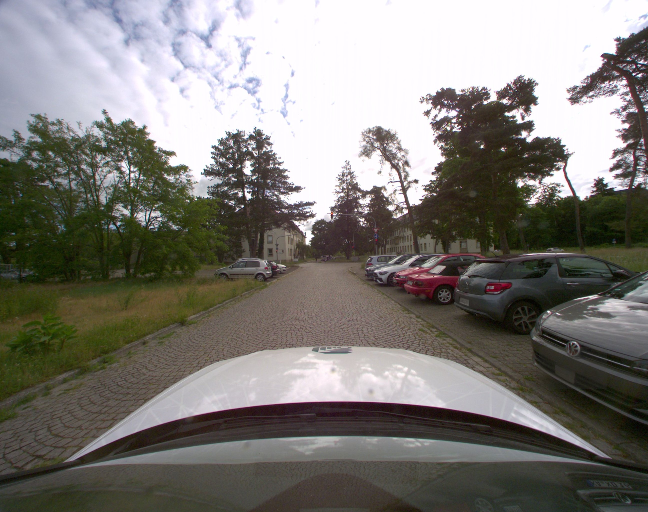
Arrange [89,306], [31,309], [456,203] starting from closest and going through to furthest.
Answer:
[31,309], [89,306], [456,203]

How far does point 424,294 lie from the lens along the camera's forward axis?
7317 mm

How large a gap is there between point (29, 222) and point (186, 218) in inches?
343

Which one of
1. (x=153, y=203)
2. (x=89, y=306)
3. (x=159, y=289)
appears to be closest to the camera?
(x=89, y=306)

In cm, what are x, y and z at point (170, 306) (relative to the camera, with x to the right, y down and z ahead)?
(-525, 169, 805)

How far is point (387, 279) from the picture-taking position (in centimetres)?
1176

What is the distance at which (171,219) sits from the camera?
15.8 metres

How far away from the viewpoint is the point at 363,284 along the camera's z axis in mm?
12977

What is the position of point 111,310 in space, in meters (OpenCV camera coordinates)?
(-6.96, 1.78, 7.79)

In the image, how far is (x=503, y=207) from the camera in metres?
15.7

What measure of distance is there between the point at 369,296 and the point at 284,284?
6722mm

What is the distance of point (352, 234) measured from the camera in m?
57.6

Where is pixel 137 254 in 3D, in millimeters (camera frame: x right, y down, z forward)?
(-12308, -3, 15644)

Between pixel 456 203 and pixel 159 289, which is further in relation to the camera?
pixel 456 203

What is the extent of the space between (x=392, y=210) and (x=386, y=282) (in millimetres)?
24697

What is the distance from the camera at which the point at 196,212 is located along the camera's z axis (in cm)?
1396

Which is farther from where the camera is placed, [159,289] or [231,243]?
[231,243]

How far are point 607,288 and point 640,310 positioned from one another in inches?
37.4

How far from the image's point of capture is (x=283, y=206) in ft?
112

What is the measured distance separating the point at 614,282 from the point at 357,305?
5.26 m

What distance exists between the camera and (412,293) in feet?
25.5

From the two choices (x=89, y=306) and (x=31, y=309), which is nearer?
(x=31, y=309)

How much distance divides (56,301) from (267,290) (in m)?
6.89
